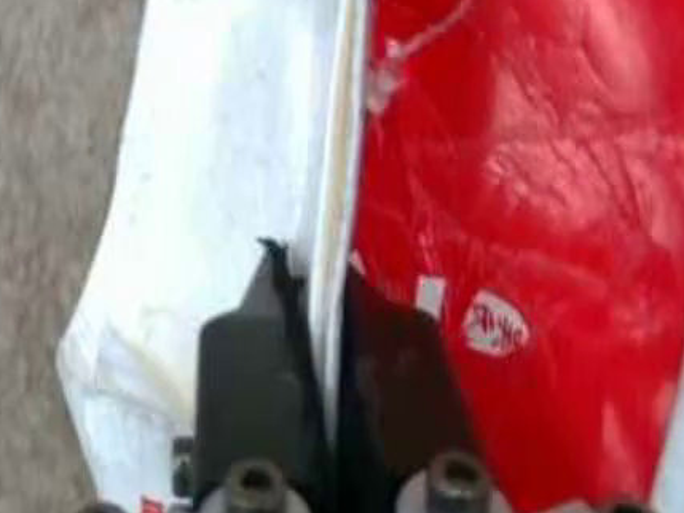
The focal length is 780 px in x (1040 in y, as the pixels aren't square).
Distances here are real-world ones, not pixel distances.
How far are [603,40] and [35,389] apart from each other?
0.361 ft

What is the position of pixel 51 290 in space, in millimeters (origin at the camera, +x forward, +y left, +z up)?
(147, 57, -5)

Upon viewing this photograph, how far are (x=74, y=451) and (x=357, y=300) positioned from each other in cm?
6.2

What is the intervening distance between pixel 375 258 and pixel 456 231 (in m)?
0.013

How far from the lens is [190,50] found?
0.467ft

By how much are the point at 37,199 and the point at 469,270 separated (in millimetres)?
86

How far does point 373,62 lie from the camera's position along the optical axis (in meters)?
0.134

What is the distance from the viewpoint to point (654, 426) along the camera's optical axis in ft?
0.383

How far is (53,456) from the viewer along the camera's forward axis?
142 mm

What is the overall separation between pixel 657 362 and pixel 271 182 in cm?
6.3

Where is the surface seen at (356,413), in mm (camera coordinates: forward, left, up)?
(103, -2, -15)

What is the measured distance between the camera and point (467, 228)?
0.421 feet

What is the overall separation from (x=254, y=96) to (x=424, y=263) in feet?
0.122

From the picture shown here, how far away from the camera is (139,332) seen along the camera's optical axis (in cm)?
13.6

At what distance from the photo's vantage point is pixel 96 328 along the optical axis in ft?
0.453

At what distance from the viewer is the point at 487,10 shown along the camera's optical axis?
13.2 cm

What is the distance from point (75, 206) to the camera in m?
0.149

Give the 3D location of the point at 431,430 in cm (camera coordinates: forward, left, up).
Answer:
(9.9, -1.1, -1.6)
